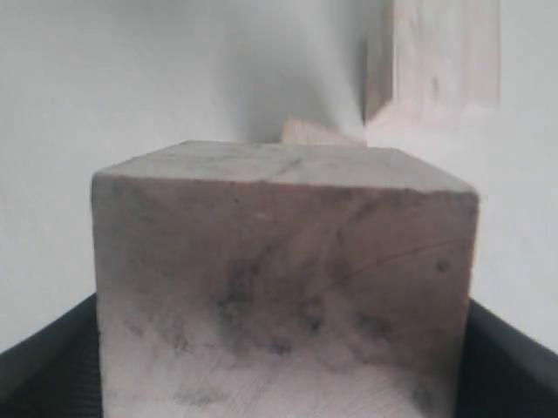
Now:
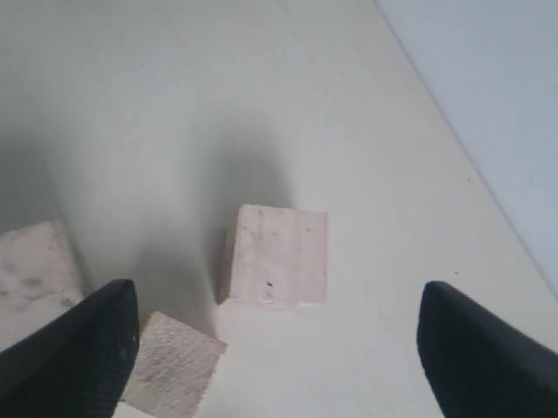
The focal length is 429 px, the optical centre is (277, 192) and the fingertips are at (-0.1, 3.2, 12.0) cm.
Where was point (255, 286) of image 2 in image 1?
[419, 86]
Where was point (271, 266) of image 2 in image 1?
[435, 60]
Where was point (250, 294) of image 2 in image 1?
[415, 97]
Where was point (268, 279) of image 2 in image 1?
[434, 77]
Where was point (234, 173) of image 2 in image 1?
out of view
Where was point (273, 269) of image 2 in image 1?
[438, 64]
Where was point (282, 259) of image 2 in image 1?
[447, 49]
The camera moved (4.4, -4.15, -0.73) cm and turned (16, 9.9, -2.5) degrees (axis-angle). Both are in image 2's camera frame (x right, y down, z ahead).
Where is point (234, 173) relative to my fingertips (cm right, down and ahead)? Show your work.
Same point in image 1: out of view, so can't triangulate
Estimated depth ≈ 34.8 cm
Right of the camera = (x − centre x) × depth ÷ focal length = (234 − 277) × 34.8 ÷ 429 = -3.5 cm
Down from the camera = (y − centre y) × depth ÷ focal length = (173 − 192) × 34.8 ÷ 429 = -1.5 cm
From the fingertips = (right, down, depth) − fingertips = (-3.5, -1.5, 34.8) − (-0.1, 3.2, 12.0) = (-3.4, -4.7, 22.8) cm
Would the fingertips close on that exact spot? no
